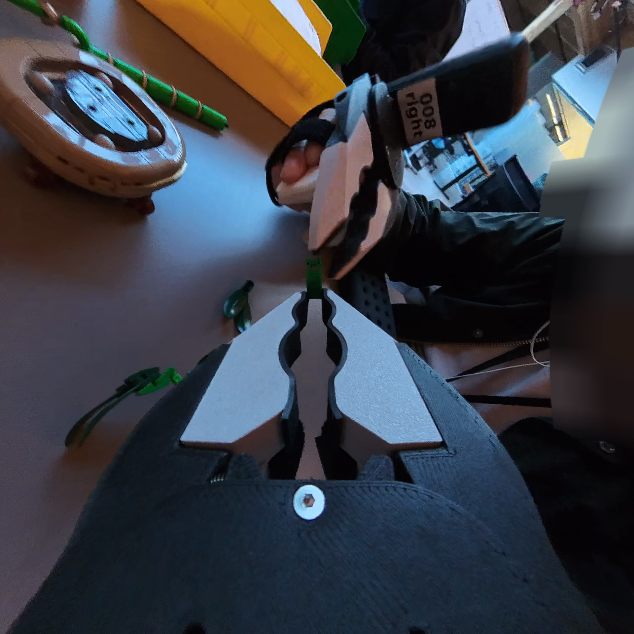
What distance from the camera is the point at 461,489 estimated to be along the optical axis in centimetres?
5.5

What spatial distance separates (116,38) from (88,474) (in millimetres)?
398

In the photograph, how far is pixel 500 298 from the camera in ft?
1.23

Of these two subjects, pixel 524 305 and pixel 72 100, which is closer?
pixel 72 100

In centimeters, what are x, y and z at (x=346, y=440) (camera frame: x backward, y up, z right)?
(-7.2, -3.3, 0.8)

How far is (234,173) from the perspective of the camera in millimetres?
313

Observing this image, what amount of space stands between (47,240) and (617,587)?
1.637 ft

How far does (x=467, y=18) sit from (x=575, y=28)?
141.38 inches

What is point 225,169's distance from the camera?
1.002ft

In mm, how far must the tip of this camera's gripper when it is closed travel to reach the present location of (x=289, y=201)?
67

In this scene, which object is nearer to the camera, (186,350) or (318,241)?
(318,241)

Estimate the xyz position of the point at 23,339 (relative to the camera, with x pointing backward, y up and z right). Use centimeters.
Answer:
(-14.6, -1.2, -16.1)

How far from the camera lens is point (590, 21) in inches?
166.35

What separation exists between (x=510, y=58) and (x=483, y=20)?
4124mm

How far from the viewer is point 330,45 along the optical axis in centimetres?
65.5

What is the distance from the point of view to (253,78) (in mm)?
382

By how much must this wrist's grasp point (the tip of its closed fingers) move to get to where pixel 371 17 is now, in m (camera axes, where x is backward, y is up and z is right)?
(-0.635, 0.875, 0.163)

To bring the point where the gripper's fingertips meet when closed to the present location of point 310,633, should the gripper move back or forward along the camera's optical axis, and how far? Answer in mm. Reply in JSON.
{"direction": "back", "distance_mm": 116}

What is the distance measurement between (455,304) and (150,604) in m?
0.43

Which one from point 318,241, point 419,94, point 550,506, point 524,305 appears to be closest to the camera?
point 318,241

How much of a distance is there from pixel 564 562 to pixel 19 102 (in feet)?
1.74

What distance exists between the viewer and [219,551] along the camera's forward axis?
0.04m

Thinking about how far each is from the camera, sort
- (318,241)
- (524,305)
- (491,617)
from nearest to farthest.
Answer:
(491,617) → (318,241) → (524,305)

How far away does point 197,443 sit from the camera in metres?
0.06

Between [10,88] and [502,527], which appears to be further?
[10,88]

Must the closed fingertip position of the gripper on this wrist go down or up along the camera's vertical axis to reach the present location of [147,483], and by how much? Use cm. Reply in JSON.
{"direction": "down", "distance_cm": 5.0}

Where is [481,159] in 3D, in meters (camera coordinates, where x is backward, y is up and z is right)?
(-4.395, 2.600, 2.720)
